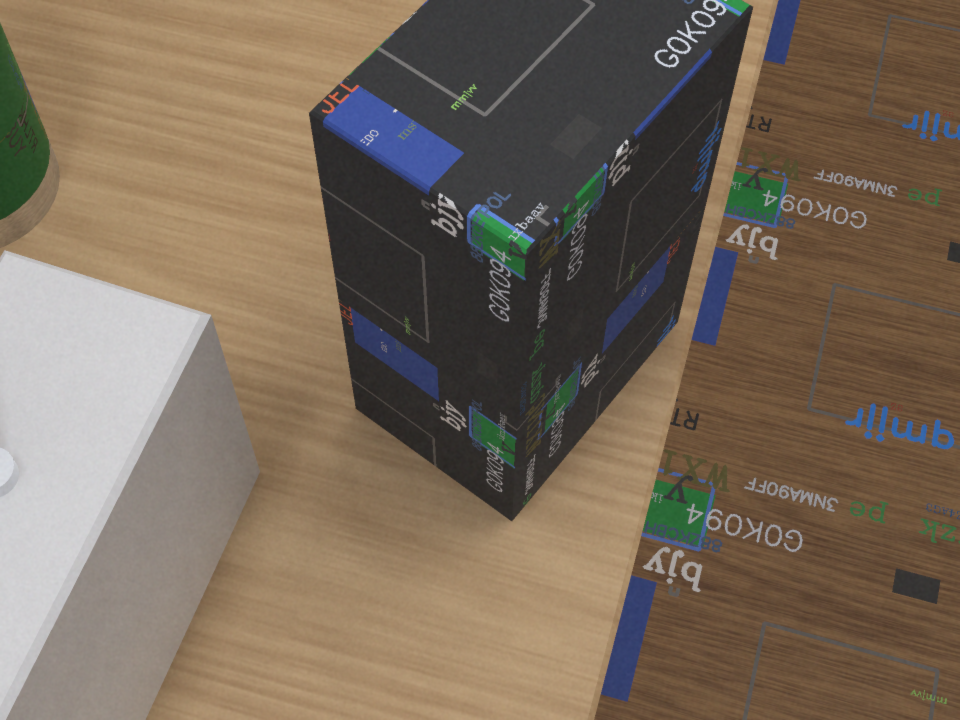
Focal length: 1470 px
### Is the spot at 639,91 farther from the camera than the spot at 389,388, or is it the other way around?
the spot at 389,388

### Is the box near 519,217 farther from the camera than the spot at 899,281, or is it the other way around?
the spot at 899,281

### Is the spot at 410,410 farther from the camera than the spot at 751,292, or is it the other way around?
the spot at 751,292

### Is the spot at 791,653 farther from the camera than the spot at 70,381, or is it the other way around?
the spot at 791,653

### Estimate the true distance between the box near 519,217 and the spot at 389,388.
5.3 inches

